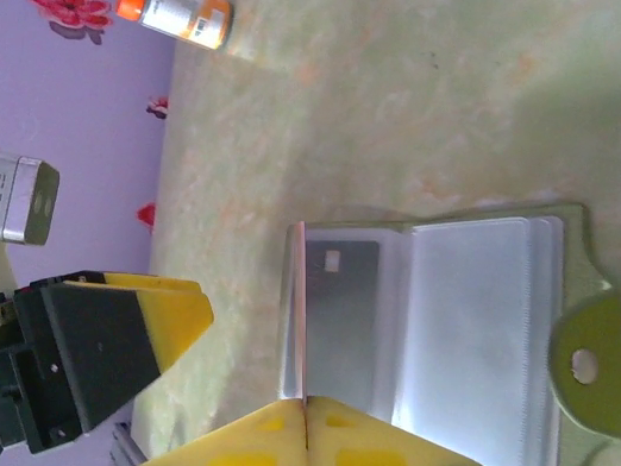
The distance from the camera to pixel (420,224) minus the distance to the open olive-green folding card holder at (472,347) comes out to 0.045 meters.
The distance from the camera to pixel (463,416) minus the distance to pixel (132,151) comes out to -0.537 meters.
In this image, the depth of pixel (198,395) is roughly 0.430 meters.
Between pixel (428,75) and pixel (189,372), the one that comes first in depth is pixel (428,75).
